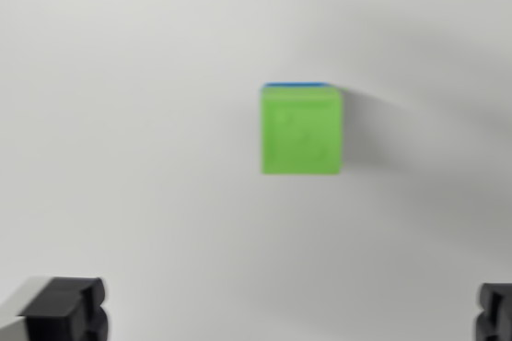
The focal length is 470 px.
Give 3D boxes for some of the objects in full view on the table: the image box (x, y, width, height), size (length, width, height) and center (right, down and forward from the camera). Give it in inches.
1. green cube block: [262, 83, 81, 91]; [2.1, 2.0, 4.1]; [1.4, -1.5, 13.9] in

